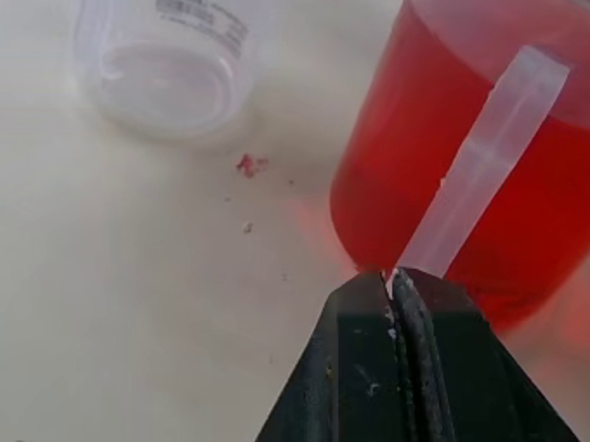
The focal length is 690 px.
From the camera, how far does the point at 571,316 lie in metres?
0.22

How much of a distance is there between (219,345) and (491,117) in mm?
91

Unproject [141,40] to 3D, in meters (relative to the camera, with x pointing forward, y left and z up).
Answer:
(0.219, 0.048, 0.057)

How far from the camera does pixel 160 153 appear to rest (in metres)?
0.23

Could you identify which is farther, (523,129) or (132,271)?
(132,271)

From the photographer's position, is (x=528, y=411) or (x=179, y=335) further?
(x=179, y=335)

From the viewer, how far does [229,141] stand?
0.784 ft

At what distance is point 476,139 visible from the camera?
132mm

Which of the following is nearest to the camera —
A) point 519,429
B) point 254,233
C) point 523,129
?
point 519,429

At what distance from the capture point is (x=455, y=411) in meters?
0.06

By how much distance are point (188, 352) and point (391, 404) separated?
0.374ft

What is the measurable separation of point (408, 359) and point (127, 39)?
0.17 metres

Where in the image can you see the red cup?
(549, 155)

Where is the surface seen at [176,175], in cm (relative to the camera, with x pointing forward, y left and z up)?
(22.0, 3.7, 1.4)

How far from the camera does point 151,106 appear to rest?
0.750 feet

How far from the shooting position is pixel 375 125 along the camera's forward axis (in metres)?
0.19

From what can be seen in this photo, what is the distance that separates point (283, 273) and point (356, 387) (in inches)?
5.36

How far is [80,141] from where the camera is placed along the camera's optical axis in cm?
21.9
